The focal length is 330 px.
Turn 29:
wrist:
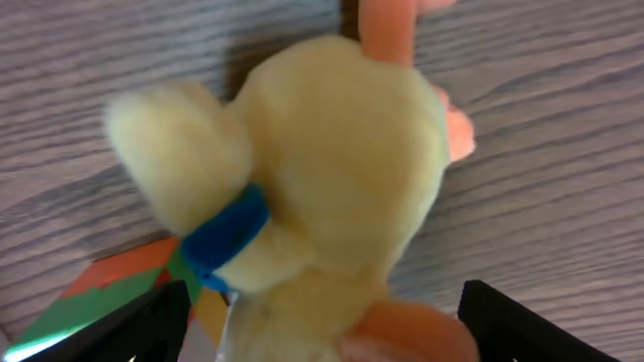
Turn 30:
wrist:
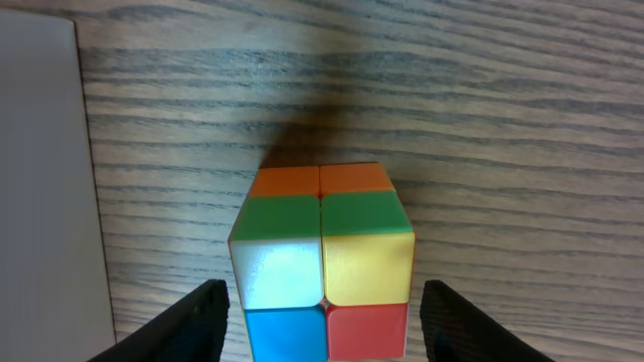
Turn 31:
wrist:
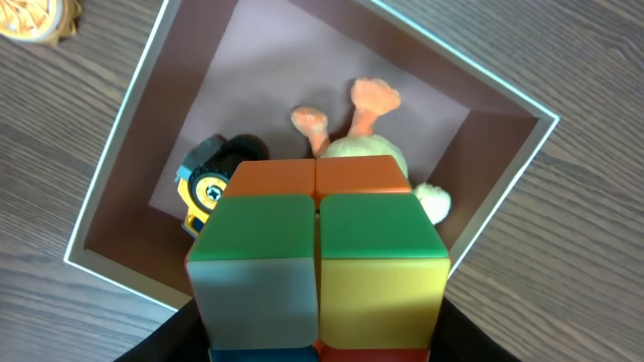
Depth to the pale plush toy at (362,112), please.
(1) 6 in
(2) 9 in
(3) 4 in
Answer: (2) 9 in
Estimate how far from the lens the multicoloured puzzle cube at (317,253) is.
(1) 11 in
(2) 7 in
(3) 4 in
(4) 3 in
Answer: (4) 3 in
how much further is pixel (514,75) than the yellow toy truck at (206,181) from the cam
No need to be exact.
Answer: 2 in
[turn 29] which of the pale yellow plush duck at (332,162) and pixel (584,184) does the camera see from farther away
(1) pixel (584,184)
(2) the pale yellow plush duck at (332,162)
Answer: (1) pixel (584,184)
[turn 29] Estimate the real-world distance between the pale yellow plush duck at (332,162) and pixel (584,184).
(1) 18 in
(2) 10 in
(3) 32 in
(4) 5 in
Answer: (4) 5 in
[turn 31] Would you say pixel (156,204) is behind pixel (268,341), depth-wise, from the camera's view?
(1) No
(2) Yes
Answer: (2) Yes
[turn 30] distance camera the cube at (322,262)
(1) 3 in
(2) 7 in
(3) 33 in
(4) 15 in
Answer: (1) 3 in
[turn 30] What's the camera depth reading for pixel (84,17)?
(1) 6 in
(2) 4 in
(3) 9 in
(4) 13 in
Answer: (2) 4 in
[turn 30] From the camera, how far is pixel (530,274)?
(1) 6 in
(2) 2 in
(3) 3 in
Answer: (1) 6 in
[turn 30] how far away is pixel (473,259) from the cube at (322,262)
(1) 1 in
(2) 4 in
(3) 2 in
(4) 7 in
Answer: (2) 4 in
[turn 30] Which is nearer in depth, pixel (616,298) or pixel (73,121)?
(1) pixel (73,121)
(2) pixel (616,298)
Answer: (1) pixel (73,121)
